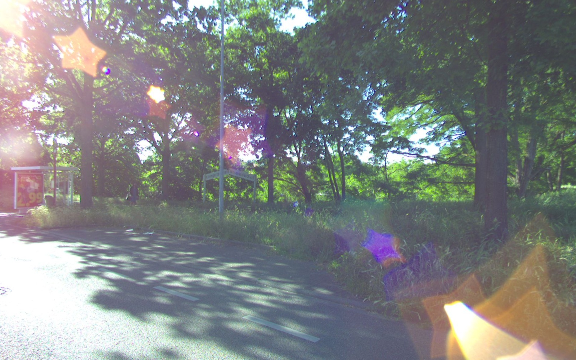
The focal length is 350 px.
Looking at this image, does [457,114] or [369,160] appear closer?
[457,114]

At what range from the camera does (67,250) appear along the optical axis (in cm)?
858

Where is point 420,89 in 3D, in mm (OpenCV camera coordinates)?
(3089, -2053, 8506)

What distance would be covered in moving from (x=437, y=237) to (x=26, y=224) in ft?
46.4

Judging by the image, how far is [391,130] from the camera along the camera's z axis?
83.4 ft

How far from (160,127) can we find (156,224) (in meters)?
13.3

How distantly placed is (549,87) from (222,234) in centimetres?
778

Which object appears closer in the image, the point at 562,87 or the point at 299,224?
the point at 562,87

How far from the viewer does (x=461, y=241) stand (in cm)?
595

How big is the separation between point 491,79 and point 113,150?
31924 millimetres

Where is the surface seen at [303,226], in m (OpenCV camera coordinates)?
(0.35, 1.03, 8.06)

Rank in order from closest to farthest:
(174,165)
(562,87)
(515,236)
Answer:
(515,236) < (562,87) < (174,165)

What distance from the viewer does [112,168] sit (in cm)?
3207

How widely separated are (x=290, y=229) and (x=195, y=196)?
19653mm

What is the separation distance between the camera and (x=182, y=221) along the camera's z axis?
1068cm

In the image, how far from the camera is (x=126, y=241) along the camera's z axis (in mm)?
9729

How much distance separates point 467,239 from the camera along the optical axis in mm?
6309

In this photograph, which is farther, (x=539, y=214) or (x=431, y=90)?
(x=431, y=90)

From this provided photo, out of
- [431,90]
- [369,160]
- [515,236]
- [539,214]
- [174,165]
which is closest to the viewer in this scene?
[515,236]

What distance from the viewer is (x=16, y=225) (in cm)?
1335

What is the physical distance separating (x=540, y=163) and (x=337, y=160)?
2077cm

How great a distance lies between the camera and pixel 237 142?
18798 mm

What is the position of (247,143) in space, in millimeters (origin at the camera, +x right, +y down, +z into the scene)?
(-2037, -1755, 17423)
